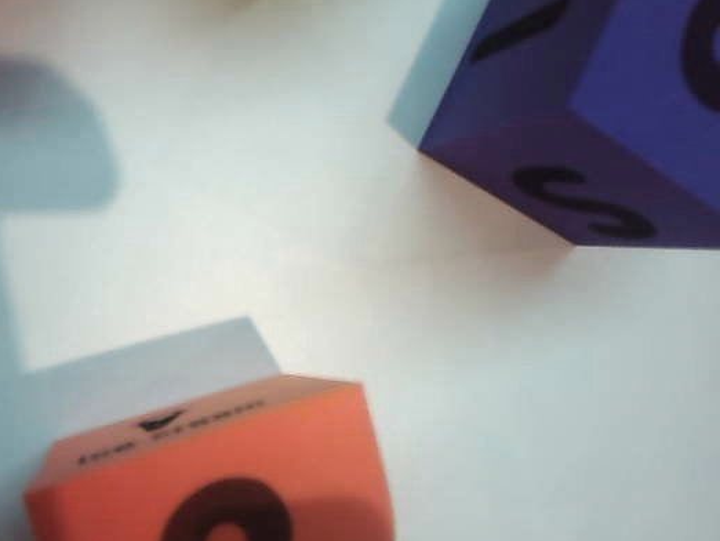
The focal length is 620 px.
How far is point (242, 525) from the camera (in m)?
0.087
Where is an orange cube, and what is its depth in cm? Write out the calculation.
Pixel: (228, 511)
Edge pixels: (28, 505), (391, 505)
Size in the image = 391 - 28 = 363 px
Real size: about 5.0 cm
Depth = focal length * real size / size in the image = 620 * 5.0 / 363 = 8.5 cm
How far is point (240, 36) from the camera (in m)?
0.129
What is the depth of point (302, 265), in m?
0.138
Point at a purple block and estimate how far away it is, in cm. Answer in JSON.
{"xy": [580, 109], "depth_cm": 9.5}
